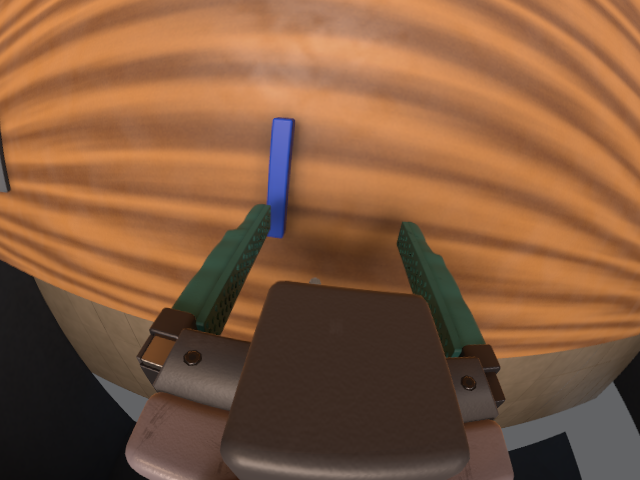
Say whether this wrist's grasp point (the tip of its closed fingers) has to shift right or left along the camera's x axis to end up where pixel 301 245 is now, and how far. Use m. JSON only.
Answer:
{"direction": "left", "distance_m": 0.025}

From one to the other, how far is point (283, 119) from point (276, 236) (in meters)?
0.087

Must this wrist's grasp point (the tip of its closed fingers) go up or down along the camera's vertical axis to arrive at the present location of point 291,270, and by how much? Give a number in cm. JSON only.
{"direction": "down", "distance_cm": 3.7}

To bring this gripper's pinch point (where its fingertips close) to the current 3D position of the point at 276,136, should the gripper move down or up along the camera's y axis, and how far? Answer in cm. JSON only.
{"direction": "up", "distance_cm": 5.9}

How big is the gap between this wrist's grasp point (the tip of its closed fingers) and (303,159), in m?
0.058

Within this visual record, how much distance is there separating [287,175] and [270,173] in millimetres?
12

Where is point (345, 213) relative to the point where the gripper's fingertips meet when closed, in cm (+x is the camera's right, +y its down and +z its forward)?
(1.0, -1.1, 4.1)

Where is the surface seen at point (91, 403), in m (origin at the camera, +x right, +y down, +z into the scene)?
(-3.279, 2.346, 2.403)

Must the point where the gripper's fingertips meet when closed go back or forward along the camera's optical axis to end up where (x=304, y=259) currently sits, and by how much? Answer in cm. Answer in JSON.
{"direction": "forward", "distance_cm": 6.4}

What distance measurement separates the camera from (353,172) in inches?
7.59

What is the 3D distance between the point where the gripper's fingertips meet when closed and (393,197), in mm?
60

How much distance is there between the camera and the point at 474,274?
8.99 inches

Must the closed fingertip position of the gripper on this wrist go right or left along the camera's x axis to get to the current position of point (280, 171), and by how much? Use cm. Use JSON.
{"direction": "left", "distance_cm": 3.7}

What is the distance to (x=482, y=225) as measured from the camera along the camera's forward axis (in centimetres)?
20.4

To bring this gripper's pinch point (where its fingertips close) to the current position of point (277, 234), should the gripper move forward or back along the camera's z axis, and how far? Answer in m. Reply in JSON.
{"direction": "forward", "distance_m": 0.038}

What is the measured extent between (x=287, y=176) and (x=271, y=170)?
12 mm

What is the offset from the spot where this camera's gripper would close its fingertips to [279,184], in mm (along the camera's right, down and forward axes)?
(-38, -29, 18)

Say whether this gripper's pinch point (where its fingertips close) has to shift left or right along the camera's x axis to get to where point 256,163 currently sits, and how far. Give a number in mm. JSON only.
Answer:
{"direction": "left", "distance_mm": 57}

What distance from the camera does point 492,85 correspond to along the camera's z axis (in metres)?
0.149

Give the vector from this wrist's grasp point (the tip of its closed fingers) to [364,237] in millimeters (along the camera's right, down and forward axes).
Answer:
(26, 8, 50)
